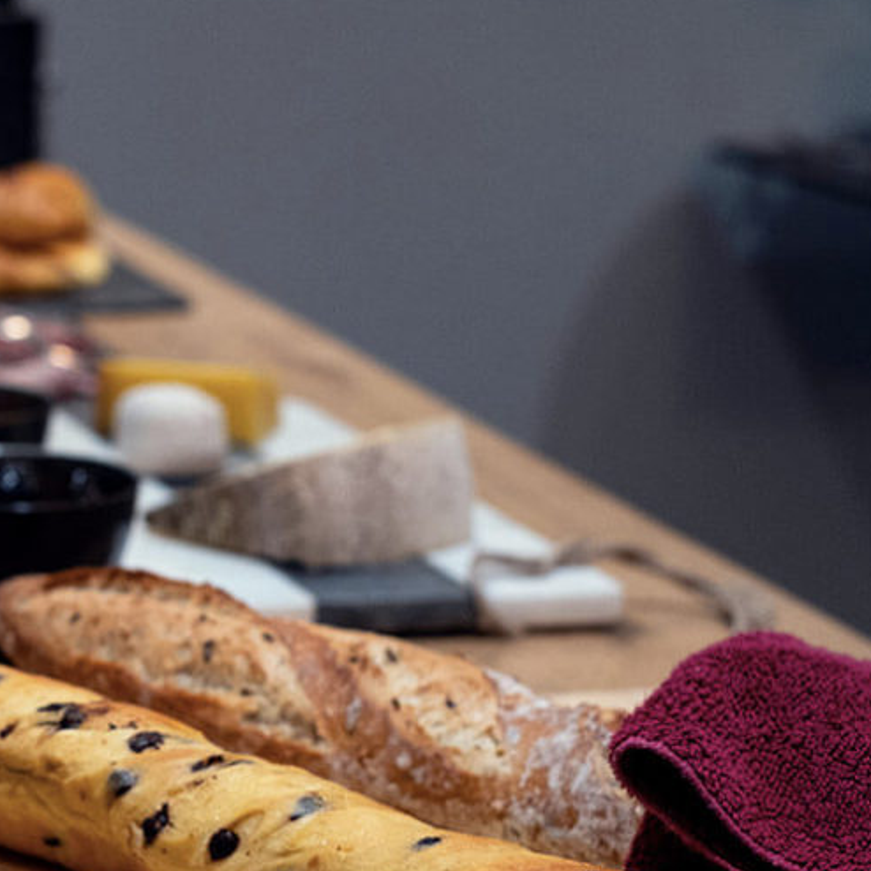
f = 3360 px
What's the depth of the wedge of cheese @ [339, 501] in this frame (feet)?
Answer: 5.0
